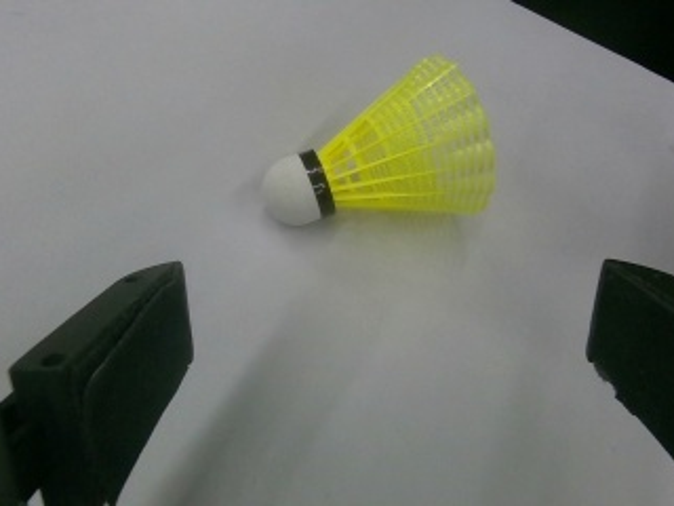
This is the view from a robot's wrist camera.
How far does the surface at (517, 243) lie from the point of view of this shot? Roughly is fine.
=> 205 mm
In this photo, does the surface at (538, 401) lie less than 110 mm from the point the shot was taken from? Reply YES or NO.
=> NO
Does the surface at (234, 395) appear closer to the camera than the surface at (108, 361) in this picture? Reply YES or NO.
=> NO
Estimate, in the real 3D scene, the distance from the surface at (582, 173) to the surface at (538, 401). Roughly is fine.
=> 138 mm
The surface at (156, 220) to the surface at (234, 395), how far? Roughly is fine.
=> 74 mm
